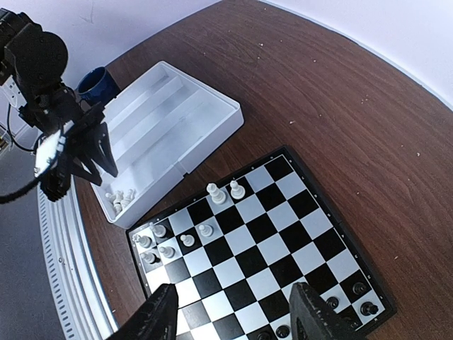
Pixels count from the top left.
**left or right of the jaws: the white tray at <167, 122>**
left

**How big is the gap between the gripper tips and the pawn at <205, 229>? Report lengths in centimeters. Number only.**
21.8

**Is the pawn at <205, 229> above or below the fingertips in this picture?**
above

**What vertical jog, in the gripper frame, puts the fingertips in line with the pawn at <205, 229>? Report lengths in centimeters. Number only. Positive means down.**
+10.9

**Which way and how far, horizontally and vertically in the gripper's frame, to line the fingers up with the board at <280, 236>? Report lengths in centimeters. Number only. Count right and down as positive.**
(+6.1, +10.7)

